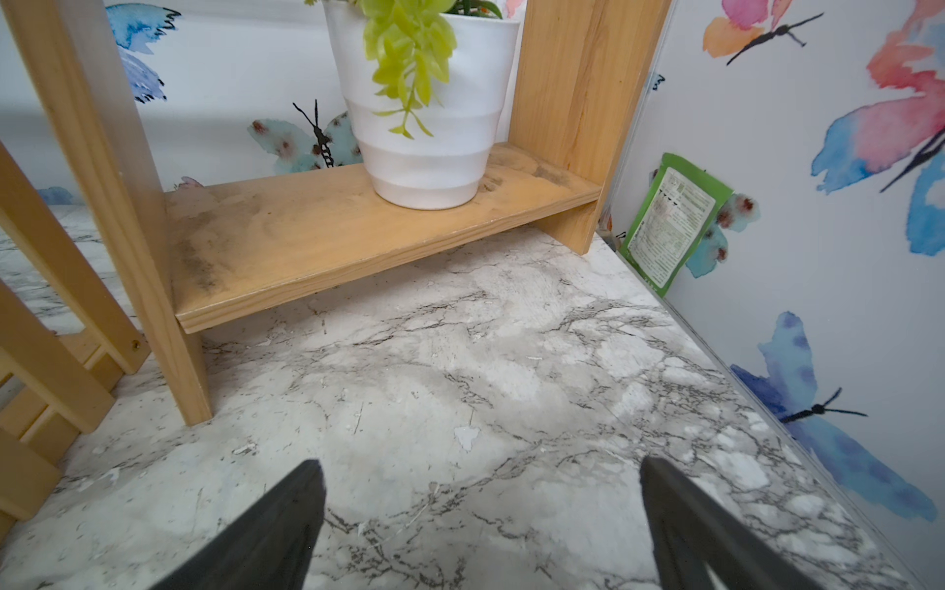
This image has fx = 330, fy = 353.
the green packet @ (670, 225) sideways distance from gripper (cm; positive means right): 22.7
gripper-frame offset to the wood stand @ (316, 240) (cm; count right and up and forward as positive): [-10.6, 1.9, 14.7]
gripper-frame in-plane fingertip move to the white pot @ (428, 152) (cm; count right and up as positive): [-3.3, 6.7]
